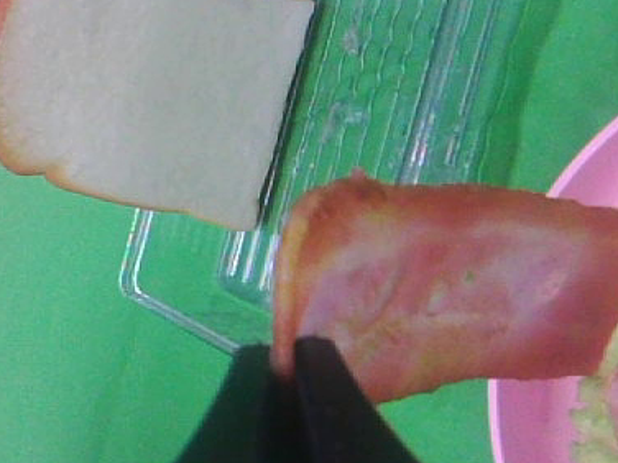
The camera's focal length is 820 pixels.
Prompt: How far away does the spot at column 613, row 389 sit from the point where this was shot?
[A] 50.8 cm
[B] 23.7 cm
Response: B

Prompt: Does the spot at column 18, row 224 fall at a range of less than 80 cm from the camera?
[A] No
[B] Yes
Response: B

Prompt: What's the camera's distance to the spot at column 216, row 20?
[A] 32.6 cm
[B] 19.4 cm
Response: A

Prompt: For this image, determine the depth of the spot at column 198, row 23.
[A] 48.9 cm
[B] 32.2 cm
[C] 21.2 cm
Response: B

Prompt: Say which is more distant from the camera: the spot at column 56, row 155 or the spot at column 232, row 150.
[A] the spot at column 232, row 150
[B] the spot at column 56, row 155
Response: A

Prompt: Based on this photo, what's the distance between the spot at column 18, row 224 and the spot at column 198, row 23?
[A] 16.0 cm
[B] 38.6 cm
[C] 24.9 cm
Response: C

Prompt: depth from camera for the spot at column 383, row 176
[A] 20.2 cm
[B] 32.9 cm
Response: B

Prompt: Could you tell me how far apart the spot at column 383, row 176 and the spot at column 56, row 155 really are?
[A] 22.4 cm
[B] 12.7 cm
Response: B

